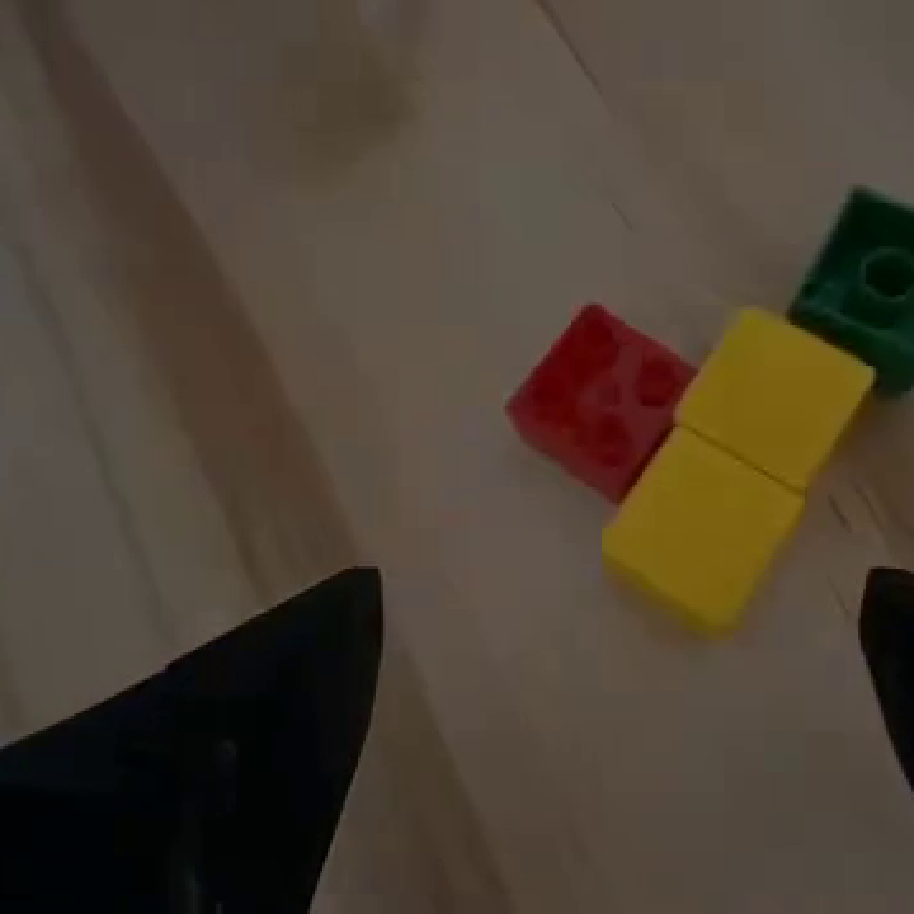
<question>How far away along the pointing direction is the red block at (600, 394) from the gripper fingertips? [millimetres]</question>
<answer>79 mm</answer>
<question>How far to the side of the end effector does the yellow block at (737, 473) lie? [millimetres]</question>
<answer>23 mm right</answer>
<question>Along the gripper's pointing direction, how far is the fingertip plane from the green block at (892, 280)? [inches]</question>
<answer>3.5 in</answer>
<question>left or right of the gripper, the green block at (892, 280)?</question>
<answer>Right</answer>
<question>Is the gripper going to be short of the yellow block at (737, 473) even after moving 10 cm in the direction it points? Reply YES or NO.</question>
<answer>NO</answer>
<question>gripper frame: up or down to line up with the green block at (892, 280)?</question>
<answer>Up</answer>
